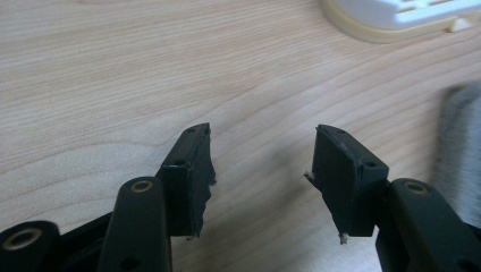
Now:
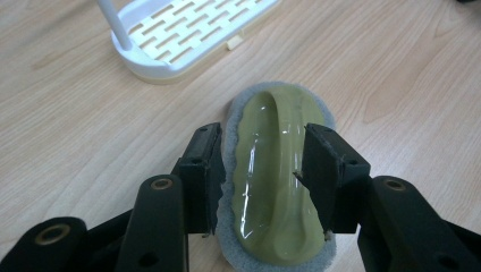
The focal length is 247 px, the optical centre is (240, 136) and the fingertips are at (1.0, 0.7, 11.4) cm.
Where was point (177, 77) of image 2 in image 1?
[388, 35]
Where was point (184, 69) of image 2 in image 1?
[403, 27]
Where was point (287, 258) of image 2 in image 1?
out of view
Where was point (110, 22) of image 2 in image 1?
out of view
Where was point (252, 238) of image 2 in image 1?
out of view
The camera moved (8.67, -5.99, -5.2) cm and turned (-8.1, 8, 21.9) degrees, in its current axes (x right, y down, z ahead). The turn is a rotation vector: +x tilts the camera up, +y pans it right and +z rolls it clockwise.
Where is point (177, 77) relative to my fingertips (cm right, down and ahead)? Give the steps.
In image 1: (388, 35)
Lens distortion: small
Without the rotation = (388, 35) rotated by (8.1, -8, -21.9) degrees = (301, -44)
Disparity in x = 301 - 177 = 124 px
Pixels from centre = 301 - 240 = 61 px
Depth = (focal length × move right - pixels from centre × move ahead) / disparity = (247 × 8.67 - 61 × (-5.2)) / 124 = (2141.49 - (-317.2)) / 124 = 2458.69 / 124 = 19.8 cm
Right of the camera = (x - centre x) × depth / focal length = (177 - 240) × 19.8 / 247 = -5.1 cm
Down from the camera = (y - centre y) × depth / focal length = (77 - 136) × 19.8 / 247 = -4.7 cm
Offset = (right, down, depth) - fingertips = (-5.1, -4.7, 19.8) - (1.0, 0.7, 11.4) = (-6.1, -5.4, 8.4) cm
Would the fingertips close on that exact spot? no
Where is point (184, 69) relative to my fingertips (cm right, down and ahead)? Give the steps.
In image 1: (403, 27)
Lens distortion: small
Without the rotation = (403, 27) rotated by (8.1, -8, -21.9) degrees = (312, -57)
Disparity in x = 312 - 184 = 128 px
Pixels from centre = 312 - 240 = 72 px
Depth = (focal length × move right - pixels from centre × move ahead) / disparity = (247 × 8.67 - 72 × (-5.2)) / 128 = (2141.49 - (-374.4)) / 128 = 2515.89 / 128 = 19.7 cm
Right of the camera = (x - centre x) × depth / focal length = (184 - 240) × 19.7 / 247 = -4.5 cm
Down from the camera = (y - centre y) × depth / focal length = (69 - 136) × 19.7 / 247 = -5.3 cm
Offset = (right, down, depth) - fingertips = (-4.5, -5.3, 19.7) - (1.0, 0.7, 11.4) = (-5.5, -6.0, 8.3) cm
Would the fingertips close on that exact spot? no
